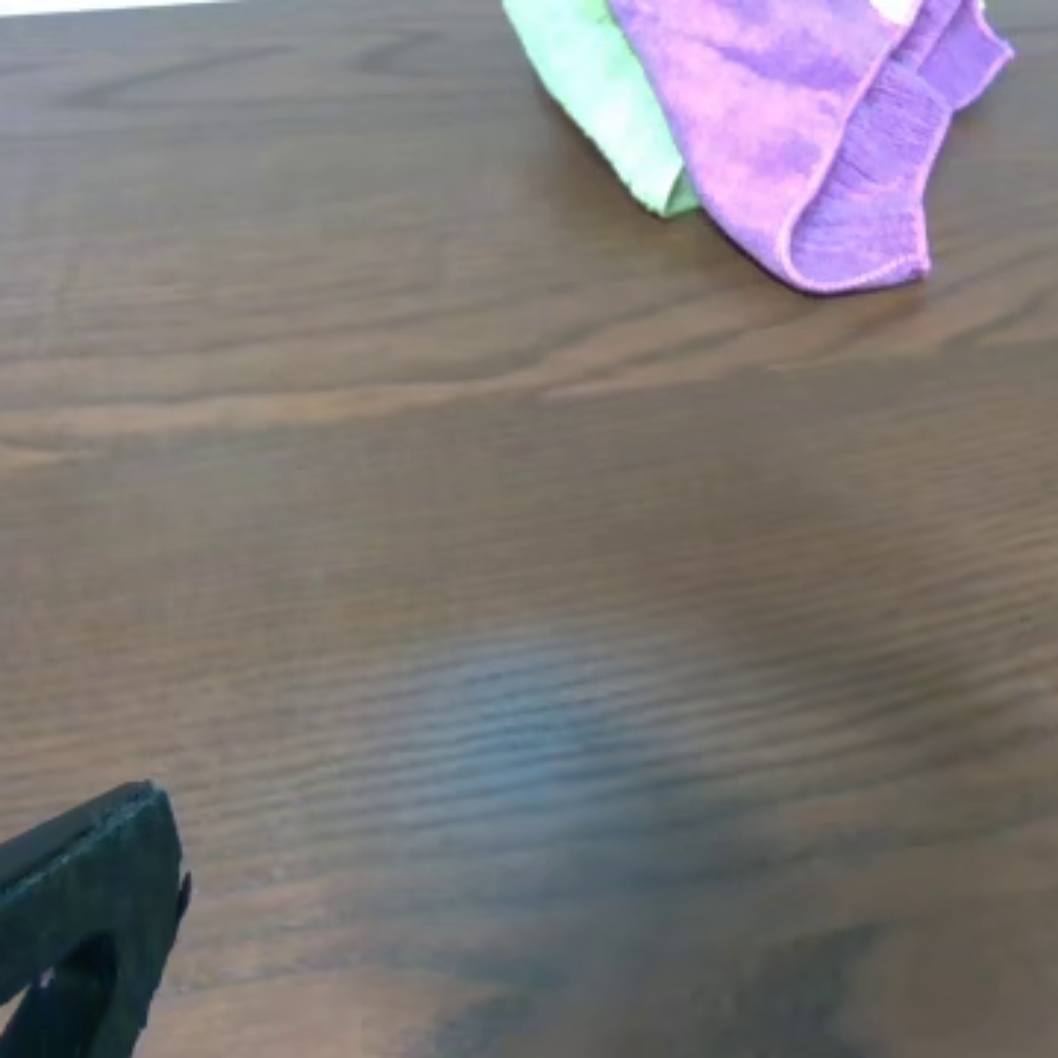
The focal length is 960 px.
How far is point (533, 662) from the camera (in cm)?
25.1
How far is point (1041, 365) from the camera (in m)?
0.330
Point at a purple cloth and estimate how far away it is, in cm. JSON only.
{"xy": [815, 89], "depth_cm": 36.0}
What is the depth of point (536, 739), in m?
0.237
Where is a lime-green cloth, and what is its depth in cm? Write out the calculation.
Pixel: (601, 60)
Edge pixels: (575, 117), (648, 80)
Size in the image = sqrt((648 - 575)**2 + (117 - 80)**2) = 82 px
Actual size ~ 3.2 cm
Distance = focal length * actual size / size in the image = 960 * 3.2 / 82 = 37.5 cm
